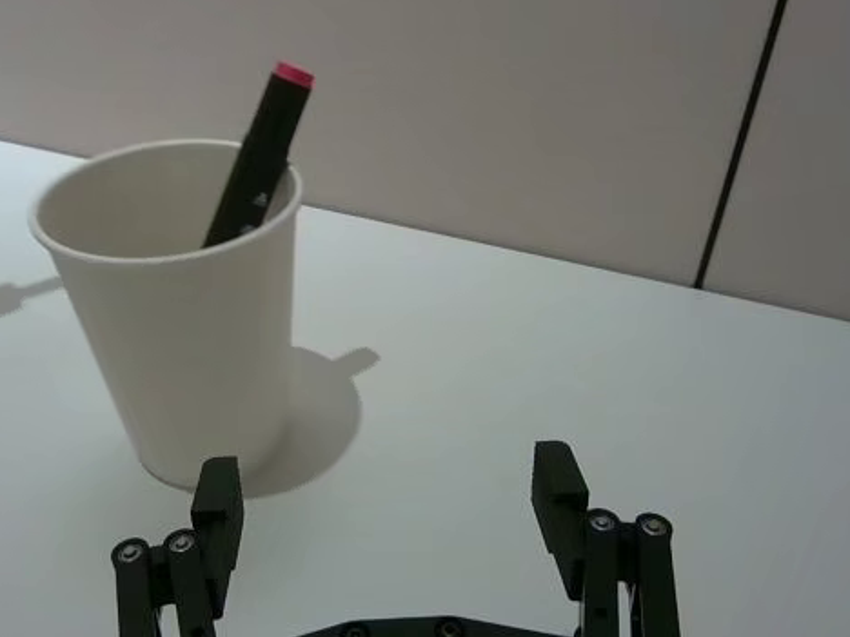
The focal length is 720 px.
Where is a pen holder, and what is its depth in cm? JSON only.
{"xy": [184, 303], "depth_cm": 23.6}
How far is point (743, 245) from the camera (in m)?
0.378
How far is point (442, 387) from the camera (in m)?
0.347
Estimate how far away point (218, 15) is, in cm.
43.2
